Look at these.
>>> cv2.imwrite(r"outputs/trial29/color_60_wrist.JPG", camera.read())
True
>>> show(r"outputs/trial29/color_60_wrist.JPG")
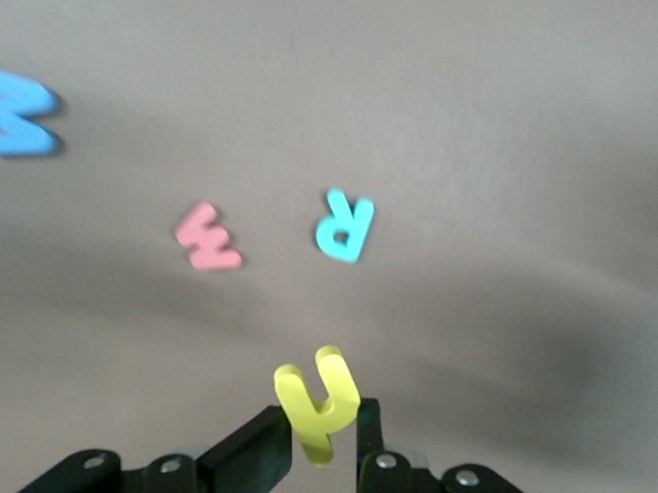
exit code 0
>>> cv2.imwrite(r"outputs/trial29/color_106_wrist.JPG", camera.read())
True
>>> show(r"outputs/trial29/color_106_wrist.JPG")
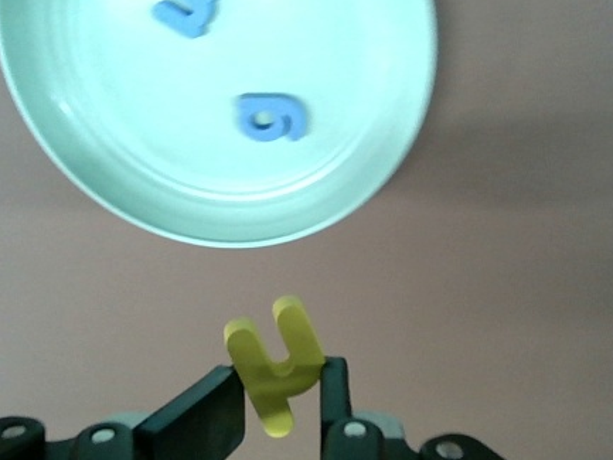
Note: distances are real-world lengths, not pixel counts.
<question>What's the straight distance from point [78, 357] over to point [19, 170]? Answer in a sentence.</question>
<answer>The distance separating point [78, 357] and point [19, 170] is roughly 14.5 centimeters.</answer>
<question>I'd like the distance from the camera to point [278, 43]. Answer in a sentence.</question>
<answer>The distance from the camera to point [278, 43] is 25.5 centimeters.</answer>
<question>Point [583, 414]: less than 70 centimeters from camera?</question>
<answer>yep</answer>
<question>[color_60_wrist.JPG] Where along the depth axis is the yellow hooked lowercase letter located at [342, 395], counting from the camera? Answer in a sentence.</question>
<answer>The estimated depth of the yellow hooked lowercase letter located at [342, 395] from the camera is 14.7 centimeters.</answer>
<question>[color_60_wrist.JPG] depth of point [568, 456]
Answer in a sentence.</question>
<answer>The camera sees point [568, 456] at a depth of 30.8 centimeters.</answer>
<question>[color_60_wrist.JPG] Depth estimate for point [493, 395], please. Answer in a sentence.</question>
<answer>The picture puts point [493, 395] at a depth of 29.1 centimeters.</answer>
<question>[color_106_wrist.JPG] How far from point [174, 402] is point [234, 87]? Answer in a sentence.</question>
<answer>The distance of point [234, 87] from point [174, 402] is about 17.7 centimeters.</answer>
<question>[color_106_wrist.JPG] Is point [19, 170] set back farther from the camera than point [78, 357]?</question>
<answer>nope</answer>
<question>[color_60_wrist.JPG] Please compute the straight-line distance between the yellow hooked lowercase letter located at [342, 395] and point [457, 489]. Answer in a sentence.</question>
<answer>The 3D distance between the yellow hooked lowercase letter located at [342, 395] and point [457, 489] comes to 5.1 centimeters.</answer>
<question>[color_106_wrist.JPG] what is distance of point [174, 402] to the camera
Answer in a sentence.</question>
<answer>The distance from the camera to point [174, 402] is 13.2 centimeters.</answer>
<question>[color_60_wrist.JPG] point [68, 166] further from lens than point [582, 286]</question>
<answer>nope</answer>
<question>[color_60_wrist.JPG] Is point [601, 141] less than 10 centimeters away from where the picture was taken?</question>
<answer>nope</answer>
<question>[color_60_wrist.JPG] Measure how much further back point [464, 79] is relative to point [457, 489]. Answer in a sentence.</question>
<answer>Measured from the camera, point [464, 79] sits behind point [457, 489] by 14.8 centimeters.</answer>
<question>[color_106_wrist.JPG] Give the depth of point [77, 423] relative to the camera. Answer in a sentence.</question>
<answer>From where the picture was taken, point [77, 423] is about 42.7 centimeters away.</answer>
